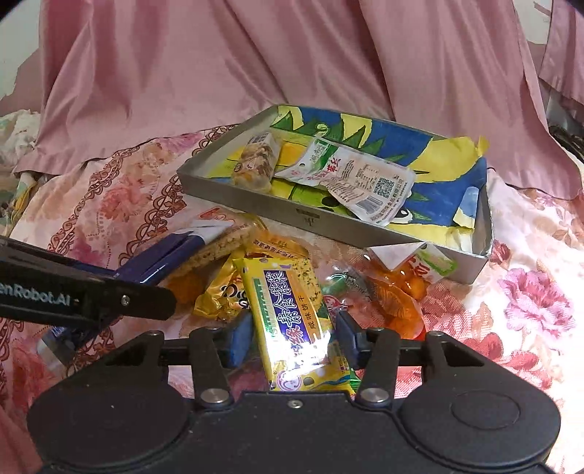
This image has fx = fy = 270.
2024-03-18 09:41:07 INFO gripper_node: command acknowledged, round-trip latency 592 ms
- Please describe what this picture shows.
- A black gripper is positioned at a yellow and orange packet among other wrapped items on a floral cloth, with a grey tray with a colourful lining behind them and pink fabric in the background.
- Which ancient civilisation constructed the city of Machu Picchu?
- Machu Picchu was constructed by the Inca civilisation.
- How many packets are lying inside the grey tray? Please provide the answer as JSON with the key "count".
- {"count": 2}
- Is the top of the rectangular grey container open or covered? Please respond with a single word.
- Open
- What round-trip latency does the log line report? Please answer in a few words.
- 592 ms
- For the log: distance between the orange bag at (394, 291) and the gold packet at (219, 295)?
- Approx. 13.7 centimeters
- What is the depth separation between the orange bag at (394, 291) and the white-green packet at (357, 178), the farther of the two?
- Approx. 12.0 centimeters
